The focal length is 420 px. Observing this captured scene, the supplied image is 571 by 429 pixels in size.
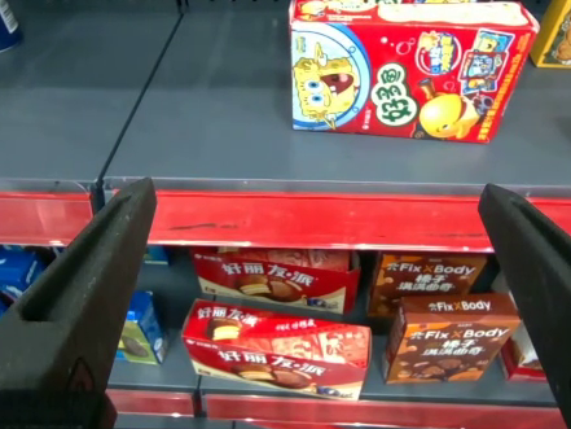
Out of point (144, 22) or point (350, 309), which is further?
point (350, 309)

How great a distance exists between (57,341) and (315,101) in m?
0.281

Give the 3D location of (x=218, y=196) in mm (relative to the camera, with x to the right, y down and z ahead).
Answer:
(-50, -14, 314)

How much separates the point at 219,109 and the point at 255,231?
0.111 metres

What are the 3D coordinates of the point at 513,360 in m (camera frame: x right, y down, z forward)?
(0.382, 0.246, 0.708)

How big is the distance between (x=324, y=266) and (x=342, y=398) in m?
0.228

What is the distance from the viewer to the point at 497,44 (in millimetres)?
279

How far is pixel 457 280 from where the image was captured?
66.8 cm

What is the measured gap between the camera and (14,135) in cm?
33.9

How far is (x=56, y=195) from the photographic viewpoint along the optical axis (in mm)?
311

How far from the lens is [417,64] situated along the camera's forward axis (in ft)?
0.968

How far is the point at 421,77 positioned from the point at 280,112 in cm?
11.7

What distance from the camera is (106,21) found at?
1.551 ft

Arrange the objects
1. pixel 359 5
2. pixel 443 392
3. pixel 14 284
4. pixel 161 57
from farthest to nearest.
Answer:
1. pixel 443 392
2. pixel 14 284
3. pixel 161 57
4. pixel 359 5

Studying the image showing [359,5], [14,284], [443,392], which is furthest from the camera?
[443,392]

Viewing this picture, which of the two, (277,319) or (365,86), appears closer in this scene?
(365,86)

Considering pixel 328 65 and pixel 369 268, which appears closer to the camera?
pixel 328 65

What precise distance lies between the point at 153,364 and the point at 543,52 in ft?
2.359

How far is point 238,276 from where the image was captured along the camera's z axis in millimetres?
736

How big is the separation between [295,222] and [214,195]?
0.213 ft

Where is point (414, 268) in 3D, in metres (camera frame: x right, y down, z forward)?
(0.199, 0.083, 0.652)

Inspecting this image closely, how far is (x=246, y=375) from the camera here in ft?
2.292

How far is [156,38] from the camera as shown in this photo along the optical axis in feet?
1.445
